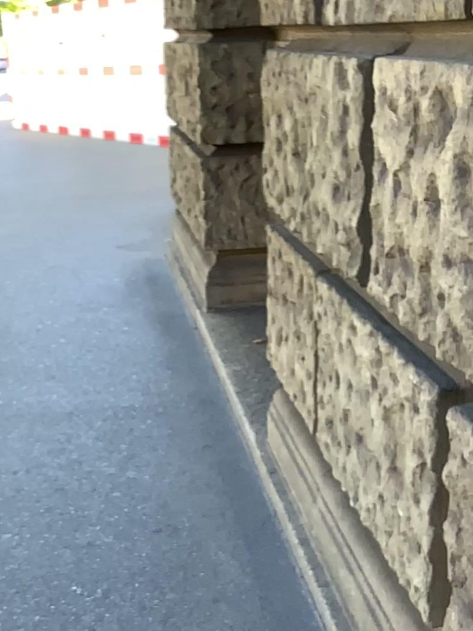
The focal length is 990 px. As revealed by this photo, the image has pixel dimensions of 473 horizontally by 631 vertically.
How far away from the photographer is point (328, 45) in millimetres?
2175

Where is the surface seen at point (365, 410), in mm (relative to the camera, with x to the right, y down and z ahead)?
(263, 192, 2027)

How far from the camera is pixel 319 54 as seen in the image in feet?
7.36

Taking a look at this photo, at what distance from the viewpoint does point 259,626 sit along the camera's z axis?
2368 mm

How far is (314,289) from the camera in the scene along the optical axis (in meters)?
2.40

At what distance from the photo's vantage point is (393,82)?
1.72 meters

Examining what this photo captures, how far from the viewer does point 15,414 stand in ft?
12.6

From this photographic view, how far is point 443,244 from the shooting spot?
1.53 metres

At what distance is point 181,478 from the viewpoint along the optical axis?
3.20 metres

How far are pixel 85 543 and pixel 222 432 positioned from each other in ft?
2.88

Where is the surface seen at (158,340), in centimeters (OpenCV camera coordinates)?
(-37, 12, 466)

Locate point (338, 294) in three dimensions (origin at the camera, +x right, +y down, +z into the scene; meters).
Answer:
(0.22, -0.05, 2.18)

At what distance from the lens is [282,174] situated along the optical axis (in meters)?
2.66
